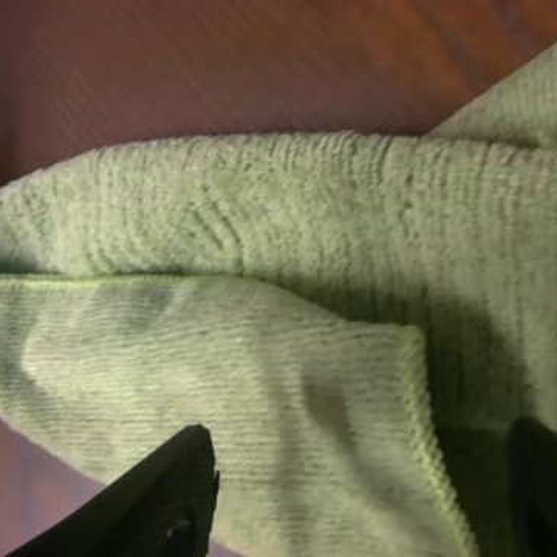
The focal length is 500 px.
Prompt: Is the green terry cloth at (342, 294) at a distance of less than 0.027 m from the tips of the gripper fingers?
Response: No

